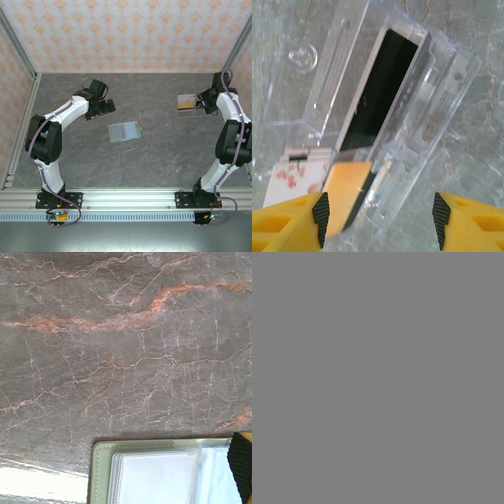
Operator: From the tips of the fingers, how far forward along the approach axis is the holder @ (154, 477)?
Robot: 5.1 cm
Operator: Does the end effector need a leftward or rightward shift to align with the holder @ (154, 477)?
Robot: Right
